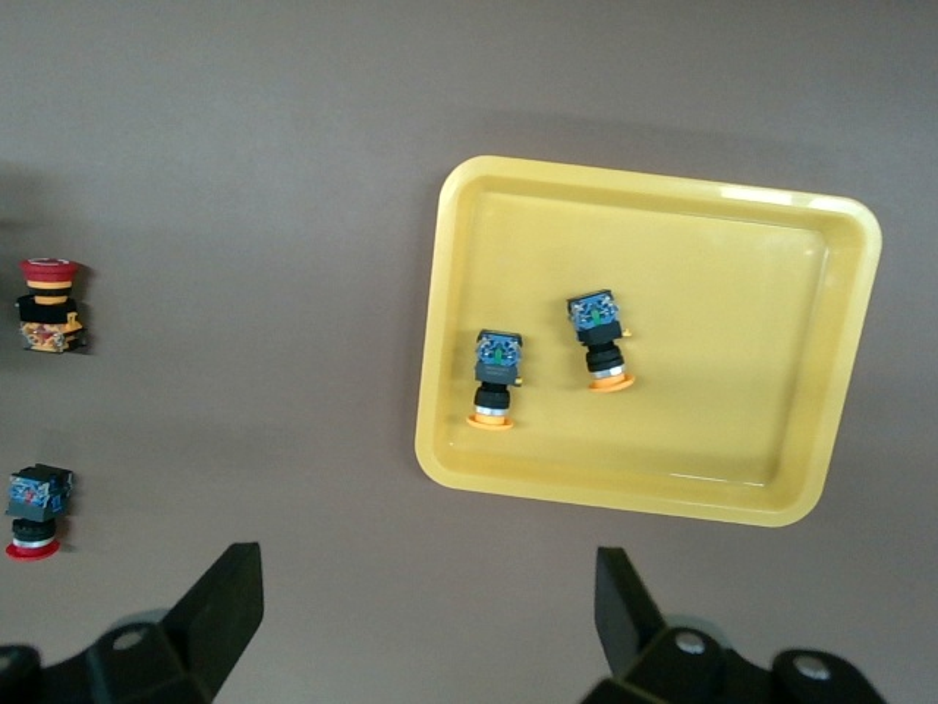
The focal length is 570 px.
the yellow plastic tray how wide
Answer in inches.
13.1 in
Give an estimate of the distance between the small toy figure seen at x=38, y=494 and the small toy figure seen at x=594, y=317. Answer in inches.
19.6 in
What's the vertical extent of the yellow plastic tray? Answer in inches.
1.0 in
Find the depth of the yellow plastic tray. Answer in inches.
18.1 in
